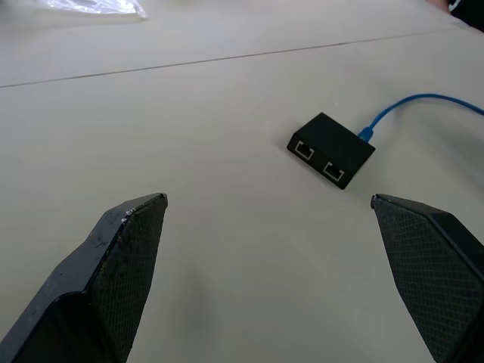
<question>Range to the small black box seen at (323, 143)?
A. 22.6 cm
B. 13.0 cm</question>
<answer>A</answer>
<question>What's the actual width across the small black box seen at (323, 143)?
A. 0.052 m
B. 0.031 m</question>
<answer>A</answer>
